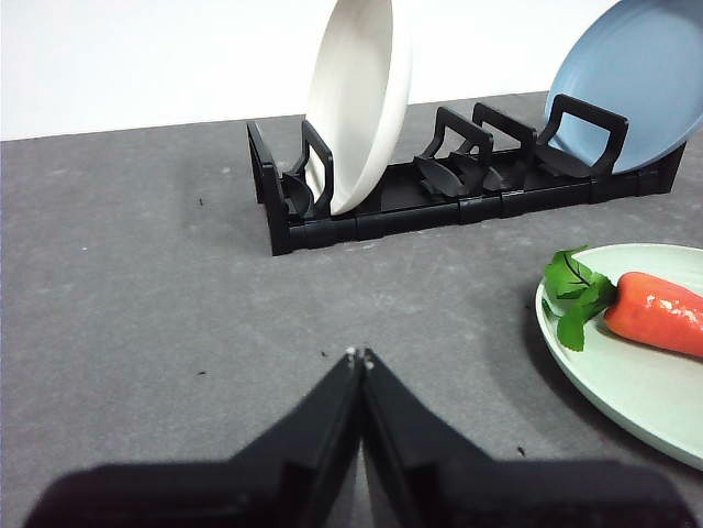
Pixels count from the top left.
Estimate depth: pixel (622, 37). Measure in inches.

21.0in

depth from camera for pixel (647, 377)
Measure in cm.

28.8cm

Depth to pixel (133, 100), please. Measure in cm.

68.9cm

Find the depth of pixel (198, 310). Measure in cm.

35.0cm

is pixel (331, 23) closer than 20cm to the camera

No

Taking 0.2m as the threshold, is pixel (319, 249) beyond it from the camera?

Yes

